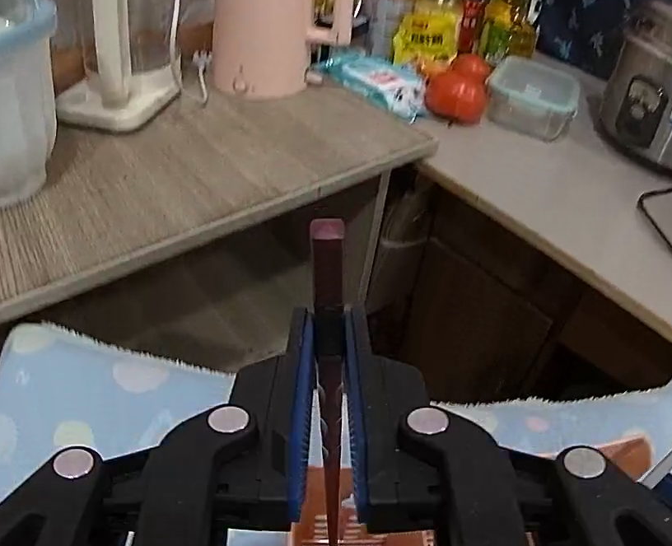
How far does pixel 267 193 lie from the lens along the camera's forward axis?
51.3 cm

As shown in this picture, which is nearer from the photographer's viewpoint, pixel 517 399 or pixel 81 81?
pixel 81 81

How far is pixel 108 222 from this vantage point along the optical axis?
1.473ft

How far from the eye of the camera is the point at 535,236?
0.56 m

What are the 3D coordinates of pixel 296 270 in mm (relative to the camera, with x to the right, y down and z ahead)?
(-71, -4, 927)

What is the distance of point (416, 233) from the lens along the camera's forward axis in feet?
2.88

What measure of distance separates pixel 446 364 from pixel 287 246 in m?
0.39

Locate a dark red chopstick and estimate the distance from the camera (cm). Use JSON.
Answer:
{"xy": [329, 307], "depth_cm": 12.5}

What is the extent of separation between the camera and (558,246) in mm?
538

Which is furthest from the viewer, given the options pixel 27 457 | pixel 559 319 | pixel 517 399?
pixel 517 399

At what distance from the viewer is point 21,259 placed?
0.40 metres

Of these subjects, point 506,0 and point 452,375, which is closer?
point 506,0

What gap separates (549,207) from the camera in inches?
23.36

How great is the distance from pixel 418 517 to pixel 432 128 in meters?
0.69

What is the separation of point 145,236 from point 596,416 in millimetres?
430

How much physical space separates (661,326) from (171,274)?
765 mm

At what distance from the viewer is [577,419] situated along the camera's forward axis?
38.0 centimetres

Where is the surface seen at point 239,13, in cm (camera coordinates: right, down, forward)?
(-12.8, -33.6, 59.2)
